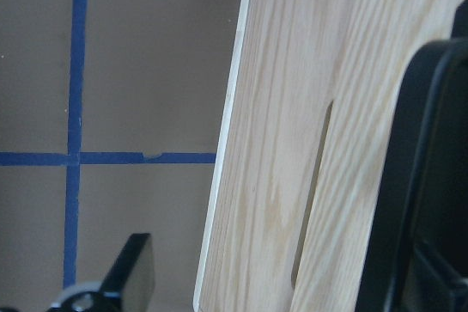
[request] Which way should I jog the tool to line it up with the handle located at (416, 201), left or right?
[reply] right
